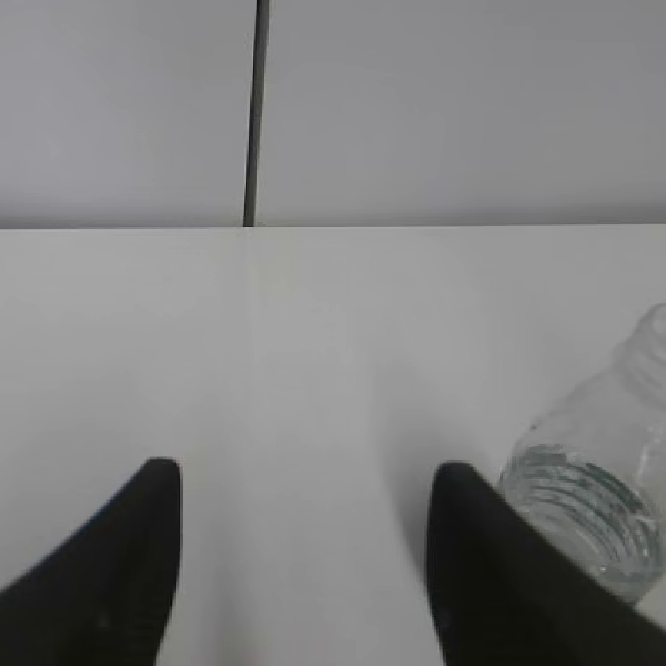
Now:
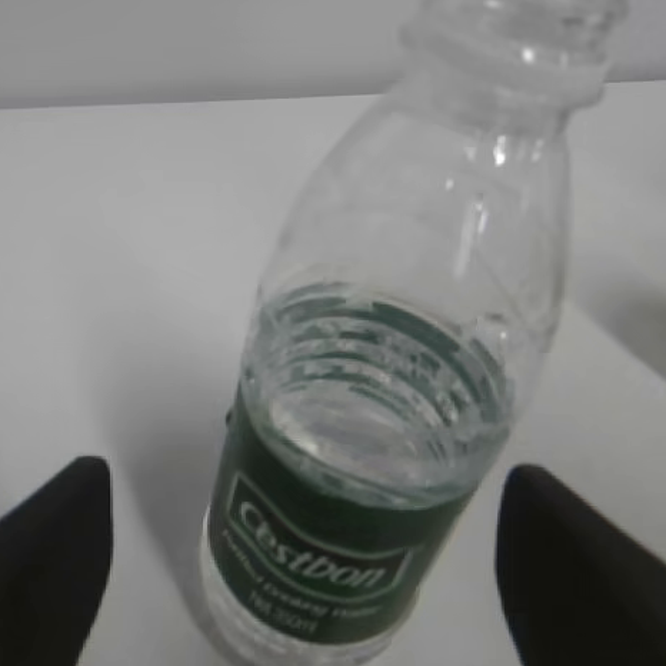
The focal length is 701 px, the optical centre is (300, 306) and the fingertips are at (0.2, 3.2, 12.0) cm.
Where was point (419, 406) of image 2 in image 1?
[610, 537]
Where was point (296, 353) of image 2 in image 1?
[529, 484]
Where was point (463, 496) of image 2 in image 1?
[632, 600]
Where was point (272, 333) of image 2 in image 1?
[515, 470]
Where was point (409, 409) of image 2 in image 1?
[603, 537]
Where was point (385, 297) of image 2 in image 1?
[596, 463]
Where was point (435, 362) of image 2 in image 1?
[625, 512]
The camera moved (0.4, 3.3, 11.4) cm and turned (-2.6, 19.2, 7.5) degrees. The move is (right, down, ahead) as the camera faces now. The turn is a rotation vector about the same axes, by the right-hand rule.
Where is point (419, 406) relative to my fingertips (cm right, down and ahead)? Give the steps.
Match in image 1: (610, 537)
Lens distortion: too large to triangulate
Depth by eye ~ 12.7 cm
Right of the camera = (x - centre x) * depth / focal length = (419 - 300) * 12.7 / 701 = 2.2 cm
Down from the camera = (y - centre y) * depth / focal length = (406 - 306) * 12.7 / 701 = 1.8 cm
Offset = (right, down, depth) - fingertips = (2.2, 1.8, 12.7) - (0.2, 3.2, 12.0) = (2.0, -1.4, 0.7) cm
Is that point where the fingertips would close? maybe
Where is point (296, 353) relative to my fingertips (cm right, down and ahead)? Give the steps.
Match in image 1: (529, 484)
Lens distortion: small
Corrected for the turn = (529, 484) rotated by (2.6, -19.2, -7.5) degrees = (304, 427)
Disparity in y = 427 - 353 = 74 px
Pixels from centre = 427 - 306 = 121 px
Depth = (focal length * move down - pixels from centre * move ahead) / disparity = (701 * 3.3 - 121 * 11.4) / 74 = (2313.3 - 1379.4) / 74 = 933.9 / 74 = 12.6 cm
Right of the camera = (x - centre x) * depth / focal length = (296 - 300) * 12.6 / 701 = -0.1 cm
Down from the camera = (y - centre y) * depth / focal length = (353 - 306) * 12.6 / 701 = 0.8 cm
Offset = (right, down, depth) - fingertips = (-0.1, 0.8, 12.6) - (0.2, 3.2, 12.0) = (-0.3, -2.4, 0.6) cm
Is that point where the fingertips would close? no
